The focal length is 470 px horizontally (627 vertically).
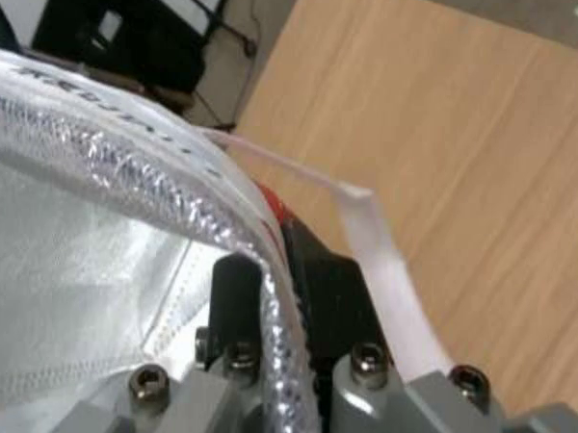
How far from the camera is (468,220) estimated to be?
360 millimetres

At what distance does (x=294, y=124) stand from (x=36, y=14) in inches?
81.74

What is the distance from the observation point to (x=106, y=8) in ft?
7.558

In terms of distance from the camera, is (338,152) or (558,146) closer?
(558,146)

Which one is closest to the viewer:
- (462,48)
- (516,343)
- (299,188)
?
(516,343)

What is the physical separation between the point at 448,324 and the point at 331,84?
25.8 centimetres

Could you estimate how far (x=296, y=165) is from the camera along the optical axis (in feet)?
1.734

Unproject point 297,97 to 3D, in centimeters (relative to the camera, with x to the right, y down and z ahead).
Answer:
(0.8, -10.8, 57.6)

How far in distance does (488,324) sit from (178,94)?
2.469 metres

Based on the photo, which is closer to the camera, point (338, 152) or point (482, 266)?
point (482, 266)

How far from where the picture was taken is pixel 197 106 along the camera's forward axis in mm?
2608

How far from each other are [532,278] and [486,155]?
3.20 inches

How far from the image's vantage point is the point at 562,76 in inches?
13.40

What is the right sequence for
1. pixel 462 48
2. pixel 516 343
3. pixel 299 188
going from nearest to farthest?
pixel 516 343, pixel 462 48, pixel 299 188

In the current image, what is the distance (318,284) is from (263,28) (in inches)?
90.11

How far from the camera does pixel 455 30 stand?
16.61 inches

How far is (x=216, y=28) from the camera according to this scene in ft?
8.788

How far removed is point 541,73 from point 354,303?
0.301 m

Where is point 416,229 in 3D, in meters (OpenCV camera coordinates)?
(0.102, 0.008, 0.392)

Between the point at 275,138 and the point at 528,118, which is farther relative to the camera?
the point at 275,138

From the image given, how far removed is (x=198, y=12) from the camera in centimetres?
260.8

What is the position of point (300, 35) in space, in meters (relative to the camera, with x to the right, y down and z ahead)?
(0.012, -0.176, 0.612)

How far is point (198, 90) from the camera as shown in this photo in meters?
2.665
